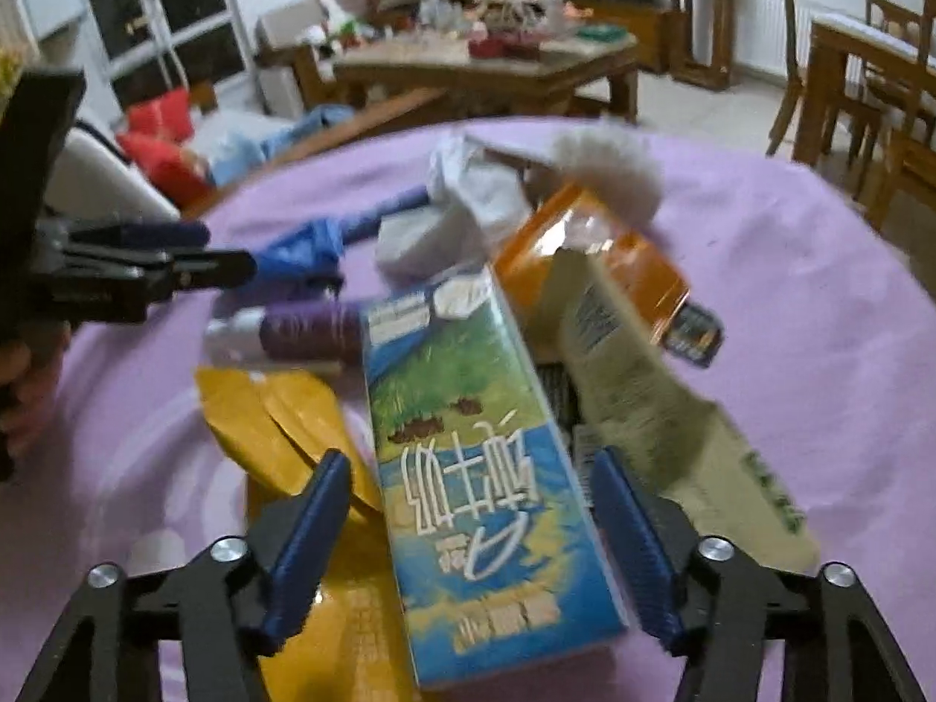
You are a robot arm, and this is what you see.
Input: Working right-to-left across the frame, which of the purple tube at (306,330) and the orange pack at (640,273) gets handled last, the orange pack at (640,273) or the purple tube at (306,330)?
Output: The purple tube.
Input: If columns are counted from the image's right edge, is the orange pack at (640,273)'s column number minus the purple tube at (306,330)'s positive or negative?
Output: Negative.
Input: The tan wrapper at (656,432) would end up on which side, left or right, if the picture were turned through 180°?
Output: Left.
Input: Pulling the tan wrapper at (656,432) toward the side edge of the photo it's farthest from: right or left?
Output: Left.
